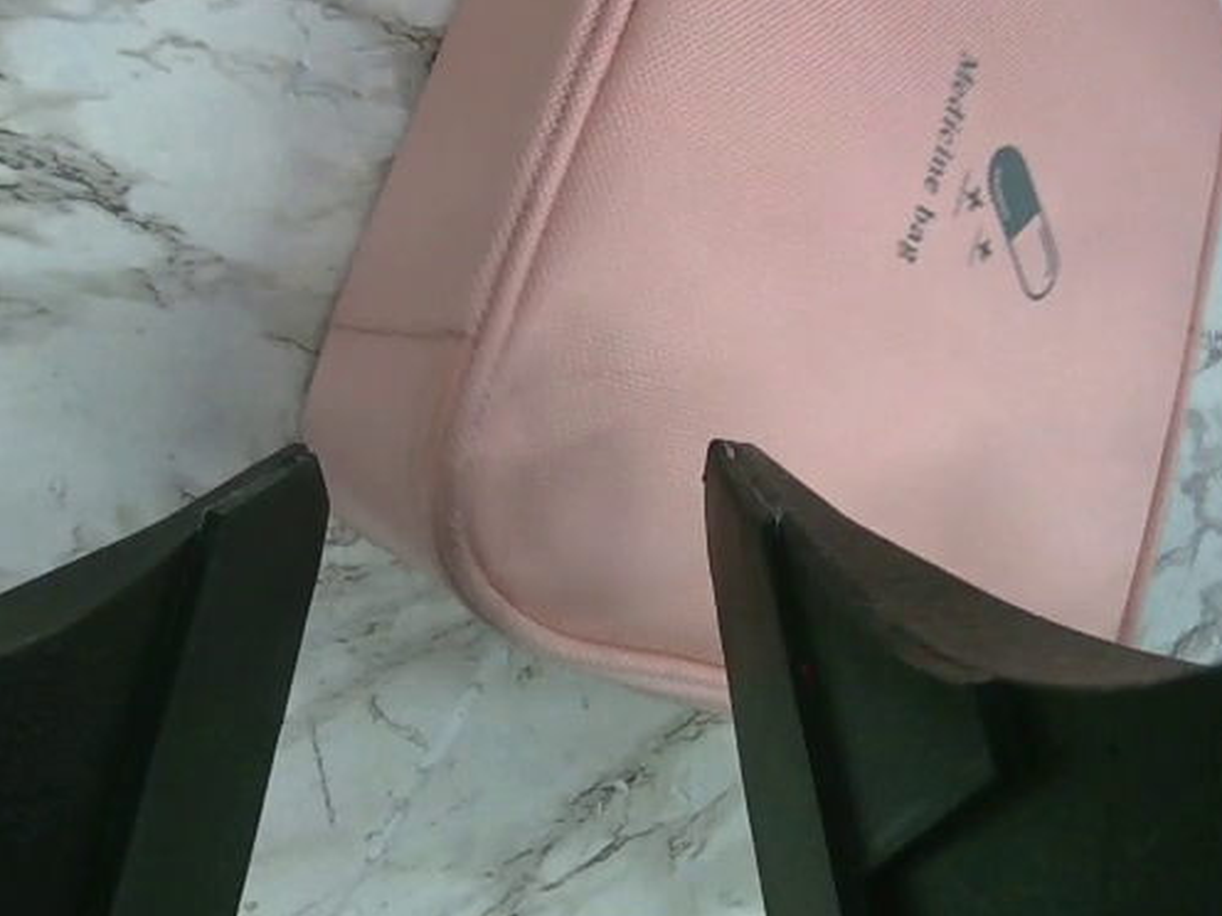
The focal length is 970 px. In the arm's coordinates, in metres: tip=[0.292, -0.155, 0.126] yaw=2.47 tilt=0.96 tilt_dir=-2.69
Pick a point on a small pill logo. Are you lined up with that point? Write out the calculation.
Small pill logo: pixel (1028, 232)
Where the gripper would land if lowered vertically: (430, 440)
Error right in the image ~ 0.154 m
Error up in the image ~ 0.042 m
Image right, in the arm's axes = (cos(yaw), sin(yaw)) = (cos(2.47), sin(2.47)) = (-0.783, 0.622)
Image up, in the arm's axes = (-sin(yaw), cos(yaw)) = (-0.622, -0.783)
Move = error right * image right + error up * image up = 0.154 * (-0.783, 0.622) + 0.042 * (-0.622, -0.783) = (-0.147, 0.063) m
New position = tip + move = (0.292, -0.155) + (-0.147, 0.063) = (0.145, -0.092) m
Distance to move = sqrt((-0.147)**2 + 0.063**2) = 0.160 m
Lined up (within 0.02 m)? 0.160 >= 0.02, so no
